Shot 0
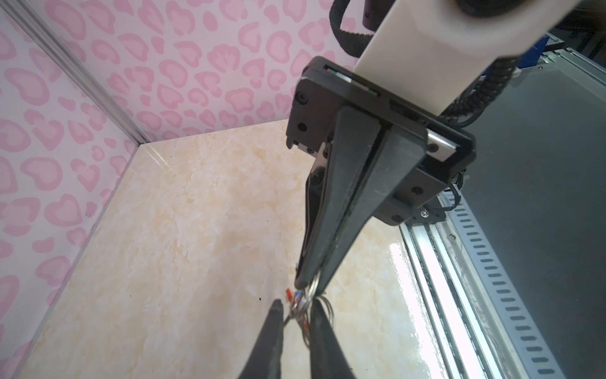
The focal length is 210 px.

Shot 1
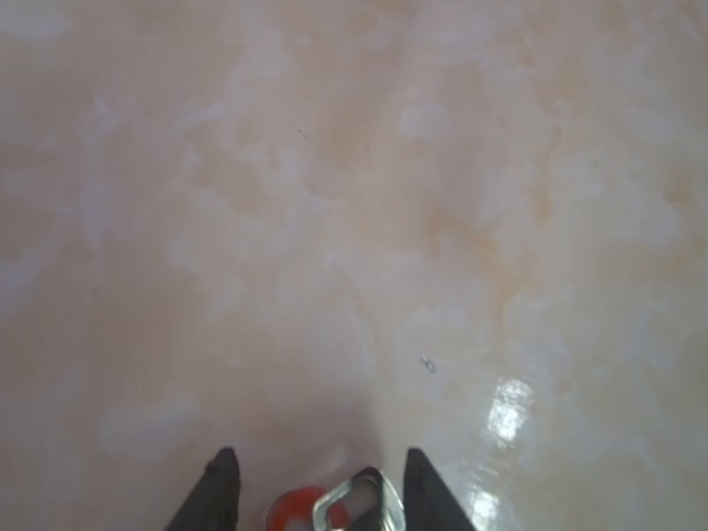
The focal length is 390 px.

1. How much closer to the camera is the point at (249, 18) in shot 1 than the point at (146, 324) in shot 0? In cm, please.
24 cm
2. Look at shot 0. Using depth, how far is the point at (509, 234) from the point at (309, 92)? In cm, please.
45 cm
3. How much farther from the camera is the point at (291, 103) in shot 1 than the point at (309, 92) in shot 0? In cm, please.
2 cm
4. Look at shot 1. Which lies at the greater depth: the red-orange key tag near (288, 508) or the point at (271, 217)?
The point at (271, 217)
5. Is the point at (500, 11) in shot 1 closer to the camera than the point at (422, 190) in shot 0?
No
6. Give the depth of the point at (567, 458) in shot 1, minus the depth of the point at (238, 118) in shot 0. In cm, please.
-58 cm
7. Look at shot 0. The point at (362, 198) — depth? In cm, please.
9 cm
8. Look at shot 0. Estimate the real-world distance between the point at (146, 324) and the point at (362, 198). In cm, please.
47 cm
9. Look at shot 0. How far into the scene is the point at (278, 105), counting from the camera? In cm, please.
68 cm
